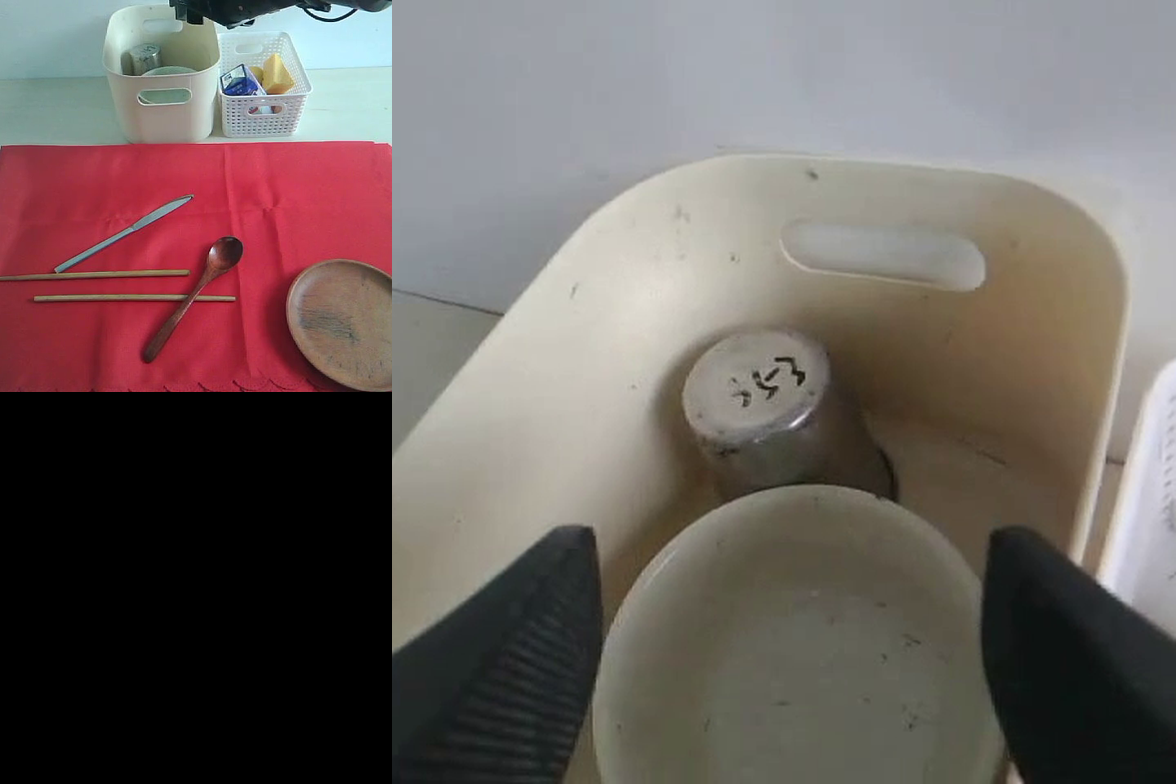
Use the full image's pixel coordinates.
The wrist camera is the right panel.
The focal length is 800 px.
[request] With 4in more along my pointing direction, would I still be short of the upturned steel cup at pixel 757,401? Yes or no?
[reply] Yes
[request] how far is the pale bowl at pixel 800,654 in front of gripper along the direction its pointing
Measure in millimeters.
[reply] 138mm
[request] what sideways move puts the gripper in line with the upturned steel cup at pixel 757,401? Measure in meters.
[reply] 0.011m to the left
